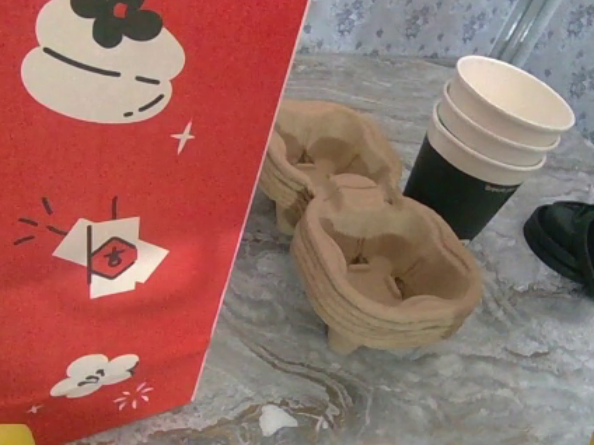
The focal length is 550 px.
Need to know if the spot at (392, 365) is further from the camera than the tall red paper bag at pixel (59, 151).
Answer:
yes
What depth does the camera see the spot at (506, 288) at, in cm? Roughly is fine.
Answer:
around 45 cm
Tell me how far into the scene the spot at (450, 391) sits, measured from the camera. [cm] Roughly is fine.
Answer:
around 35 cm
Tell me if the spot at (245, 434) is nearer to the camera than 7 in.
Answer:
no
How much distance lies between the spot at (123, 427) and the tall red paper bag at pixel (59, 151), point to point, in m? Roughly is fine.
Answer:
around 0.18 m
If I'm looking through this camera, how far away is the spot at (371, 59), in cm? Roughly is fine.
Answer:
around 72 cm
